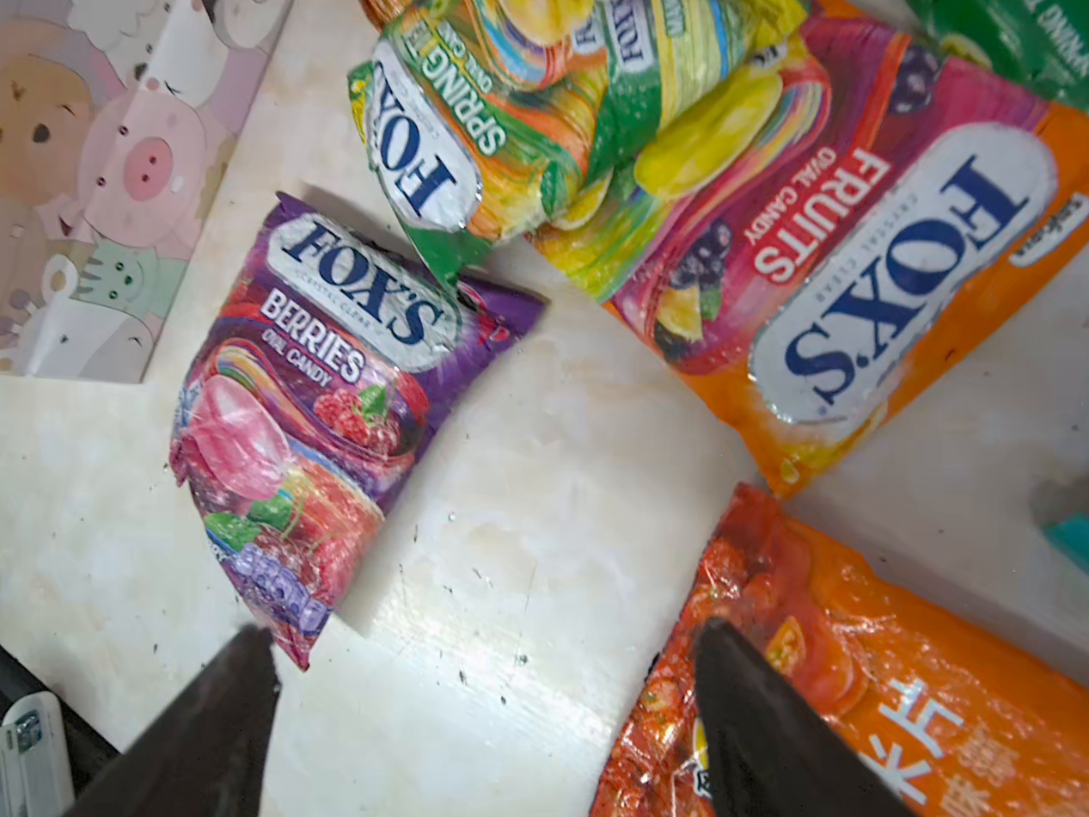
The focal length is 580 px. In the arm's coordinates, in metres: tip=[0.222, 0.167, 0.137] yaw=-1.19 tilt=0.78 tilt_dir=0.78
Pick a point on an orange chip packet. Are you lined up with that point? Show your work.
Orange chip packet: pixel (1028, 770)
Where the gripper would land, going straight down: (599, 552)
Error right in the image ≈ 0.110 m
Error up in the image ≈ -0.044 m
Image right, in the arm's axes = (cos(yaw), sin(yaw)) = (cos(-1.19), sin(-1.19)) = (0.372, -0.928)
Image up, in the arm's axes = (-sin(yaw), cos(yaw)) = (0.928, 0.372)
Move = error right × image right + error up × image up = 0.110 × (0.372, -0.928) + (-0.044) × (0.928, 0.372) = (0.000, -0.118) m
Target = tip + move = (0.222, 0.167) + (0.000, -0.118) = (0.222, 0.049) m
Length of the move = √(0.000² + (-0.118)²) = 0.118 m
Lined up (within 0.02 m)? 0.118 ≥ 0.02, so no
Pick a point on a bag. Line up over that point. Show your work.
Bag: pixel (581, 32)
Where the gripper would land, going straight down: (599, 552)
Error right in the image ≈ 0.012 m, after correcting for the viewing angle (in raw pixels, the point is left of the landing spot)
Error up in the image ≈ 0.161 m
Image right, in the arm's axes = (cos(yaw), sin(yaw)) = (cos(-1.19), sin(-1.19)) = (0.372, -0.928)
Image up, in the arm's axes = (-sin(yaw), cos(yaw)) = (0.928, 0.372)
Move = error right × image right + error up × image up = 0.012 × (0.372, -0.928) + 0.161 × (0.928, 0.372) = (0.154, 0.049) m
Target = tip + move = (0.222, 0.167) + (0.154, 0.049) = (0.376, 0.216) m
Length of the move = √(0.154² + 0.049²) = 0.162 m
Lined up before moving (within 0.02 m)? 0.162 ≥ 0.02, so no
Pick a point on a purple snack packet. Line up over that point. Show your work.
Purple snack packet: pixel (340, 358)
Where the gripper would land, going straight down: (599, 552)
Error right in the image ≈ -0.089 m
Error up in the image ≈ 0.067 m
Image right, in the arm's axes = (cos(yaw), sin(yaw)) = (cos(-1.19), sin(-1.19)) = (0.372, -0.928)
Image up, in the arm's axes = (-sin(yaw), cos(yaw)) = (0.928, 0.372)
Move = error right × image right + error up × image up = -0.089 × (0.372, -0.928) + 0.067 × (0.928, 0.372) = (0.029, 0.108) m
Target = tip + move = (0.222, 0.167) + (0.029, 0.108) = (0.251, 0.275) m
Length of the move = √(0.029² + 0.108²) = 0.112 m
Lined up before moving (within 0.02 m)? 0.112 ≥ 0.02, so no
